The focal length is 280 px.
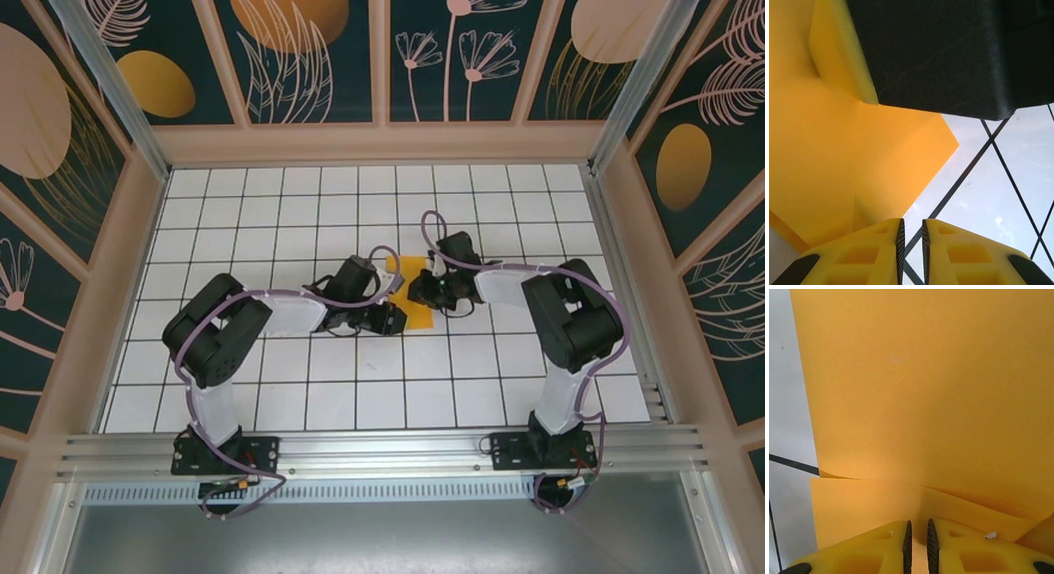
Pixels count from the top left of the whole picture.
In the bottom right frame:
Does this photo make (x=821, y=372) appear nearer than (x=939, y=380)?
No

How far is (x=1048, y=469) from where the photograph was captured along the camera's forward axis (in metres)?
0.07

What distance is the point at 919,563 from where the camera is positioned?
99mm

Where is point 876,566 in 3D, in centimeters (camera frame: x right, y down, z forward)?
(-0.9, 3.3, 6.8)

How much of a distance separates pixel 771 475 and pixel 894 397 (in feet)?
0.37

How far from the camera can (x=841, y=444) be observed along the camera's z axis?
0.12 m

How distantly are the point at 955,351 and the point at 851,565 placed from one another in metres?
0.06

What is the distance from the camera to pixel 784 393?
137 millimetres

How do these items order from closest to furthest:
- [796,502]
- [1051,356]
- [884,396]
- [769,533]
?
[1051,356] → [884,396] → [796,502] → [769,533]

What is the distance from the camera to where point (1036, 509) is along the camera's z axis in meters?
0.07

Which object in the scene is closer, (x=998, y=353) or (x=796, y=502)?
(x=998, y=353)

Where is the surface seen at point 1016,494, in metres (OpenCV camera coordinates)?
(0.027, 0.016, 0.073)

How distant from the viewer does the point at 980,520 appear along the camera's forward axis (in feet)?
0.26

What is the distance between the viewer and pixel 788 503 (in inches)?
6.25

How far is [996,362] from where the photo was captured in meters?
0.07

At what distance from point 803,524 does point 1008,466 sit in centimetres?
12.3

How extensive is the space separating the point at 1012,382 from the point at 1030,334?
12 millimetres

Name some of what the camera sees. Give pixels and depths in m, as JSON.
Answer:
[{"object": "sheet", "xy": [930, 385], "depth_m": 0.083}]
